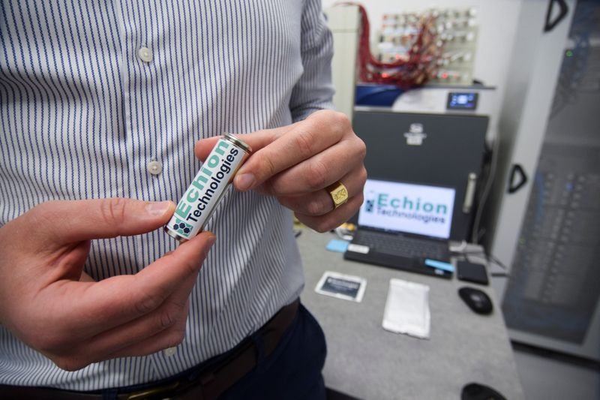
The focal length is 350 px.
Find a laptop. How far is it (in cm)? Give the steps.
Pixel: (405, 227)
Edges: (358, 221), (448, 233)
Span in the image = √((448 − 358)² + (233 − 221)²) = 91 px
True span ≈ 29.4 cm
Distance from the camera = focal length × true span ÷ span in the image = 350 × 29.4 ÷ 91 = 113.1 cm
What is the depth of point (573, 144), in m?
1.181
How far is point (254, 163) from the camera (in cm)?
38.9
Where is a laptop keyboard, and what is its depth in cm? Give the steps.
Pixel: (402, 245)
Edges: (355, 237), (448, 254)
Span in the image = √((448 − 355)² + (254 − 237)²) = 95 px
True span ≈ 30.2 cm
Distance from the camera = focal length × true span ÷ span in the image = 350 × 30.2 ÷ 95 = 111.3 cm
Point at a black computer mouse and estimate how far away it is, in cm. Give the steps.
Pixel: (480, 392)
Edges: (463, 391), (505, 398)
Span in the image = √((505 − 463)² + (398 − 391)²) = 43 px
True span ≈ 7.8 cm
Distance from the camera = focal length × true span ÷ span in the image = 350 × 7.8 ÷ 43 = 63.5 cm
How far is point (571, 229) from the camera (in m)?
1.252
